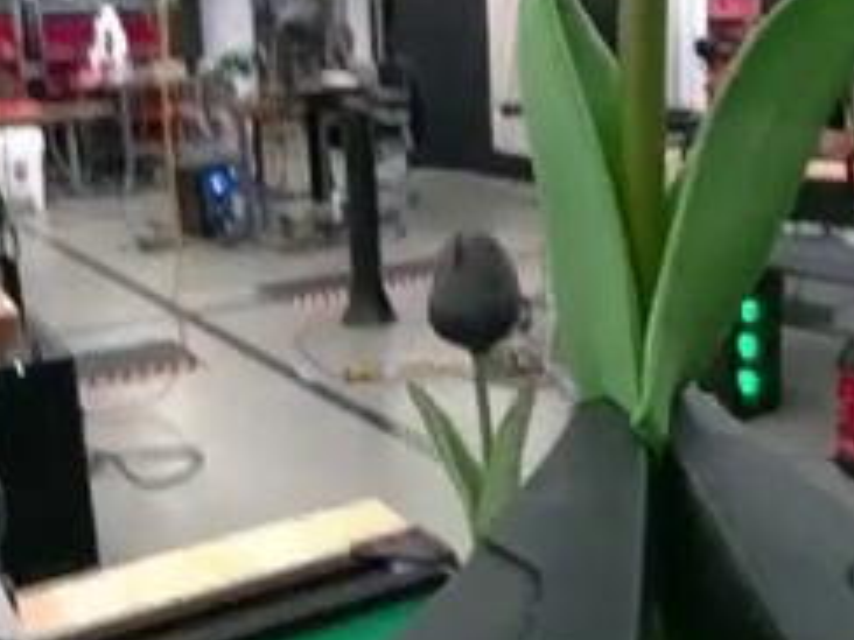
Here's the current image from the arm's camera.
Ignore everything else; how wide is the near-black artificial tulip?
A: 3.4 cm
B: 7.1 cm
=> A
Let me know the depth of the near-black artificial tulip.
A: 42.1 cm
B: 83.3 cm
C: 10.8 cm
D: 21.3 cm
=> A
